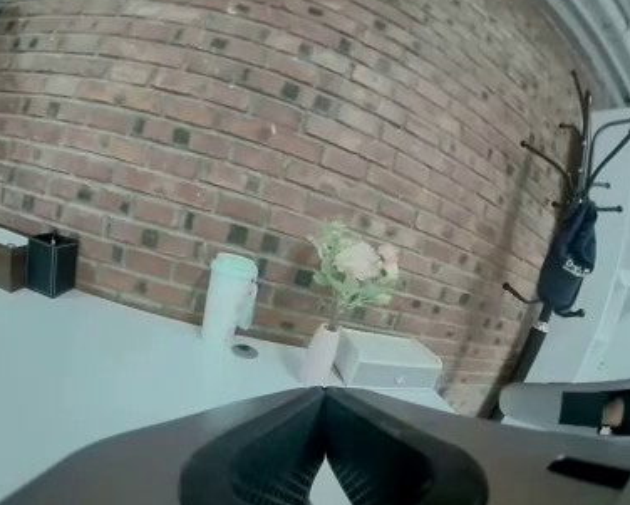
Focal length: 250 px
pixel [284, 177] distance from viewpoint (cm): 55.2
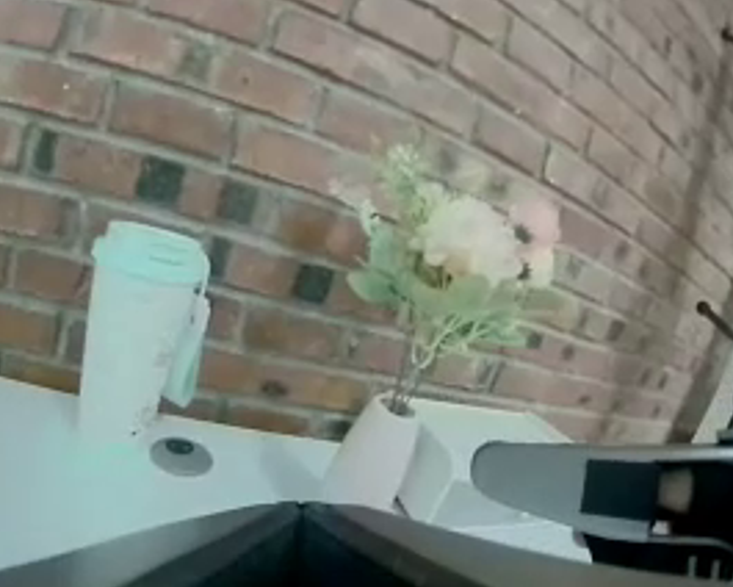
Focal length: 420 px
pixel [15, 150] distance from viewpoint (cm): 28.1
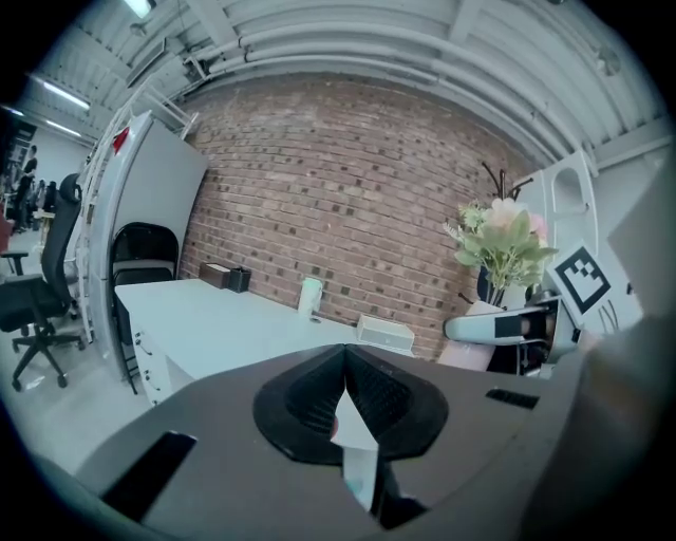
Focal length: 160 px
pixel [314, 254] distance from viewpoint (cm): 81.7
